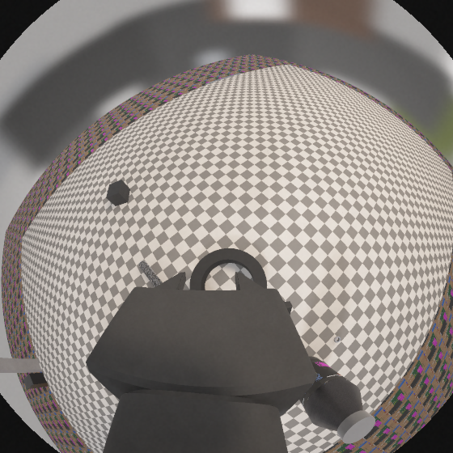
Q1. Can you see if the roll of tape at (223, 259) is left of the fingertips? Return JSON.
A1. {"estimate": false}

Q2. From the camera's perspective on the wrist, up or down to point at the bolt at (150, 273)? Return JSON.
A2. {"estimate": "down"}

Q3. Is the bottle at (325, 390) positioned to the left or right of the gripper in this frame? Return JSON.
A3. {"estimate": "right"}

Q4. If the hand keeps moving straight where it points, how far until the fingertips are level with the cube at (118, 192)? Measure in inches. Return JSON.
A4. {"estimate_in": 8.0}

